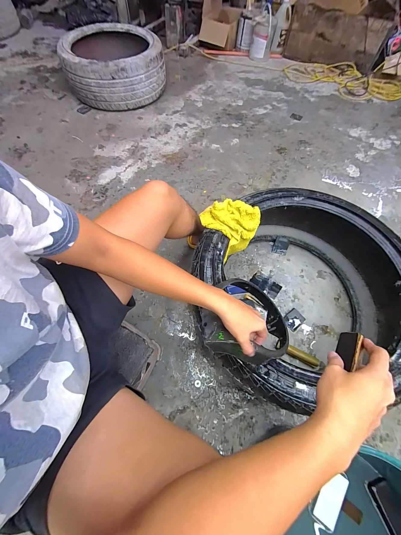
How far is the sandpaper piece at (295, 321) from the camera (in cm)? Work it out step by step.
Endpoints: (286, 313), (300, 326)
Physical size ≈ 7.1 cm
Apparent size = sqrt((300 - 286)^2 + (326 - 313)^2) = 19 px
Focal length ≈ 210 px
Distance from the camera = focal length * physical size / apparent size = 210 * 7.1 / 19 = 78.5 cm
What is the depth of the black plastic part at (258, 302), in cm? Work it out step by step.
Endpoints: (200, 328), (287, 328)
Physical size ≈ 21.3 cm
Apparent size = 287 - 200 = 87 px
Distance from the camera = focal length * physical size / apparent size = 210 * 21.3 / 87 = 51.4 cm
